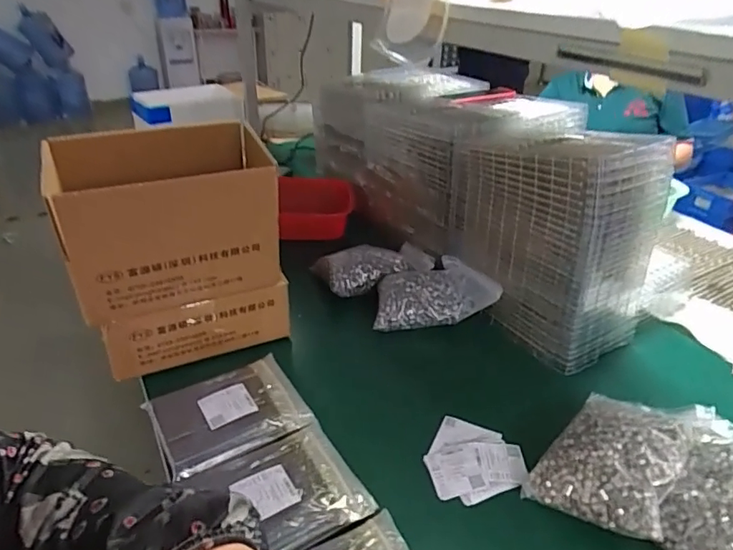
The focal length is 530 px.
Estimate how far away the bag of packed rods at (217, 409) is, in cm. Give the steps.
Edges: (157, 443), (294, 388)
True size ≈ 19.1 cm
Apparent size = sqrt((294 - 157)^2 + (443 - 388)^2) = 148 px
Depth = focal length * true size / apparent size = 530 * 19.1 / 148 = 68.4 cm
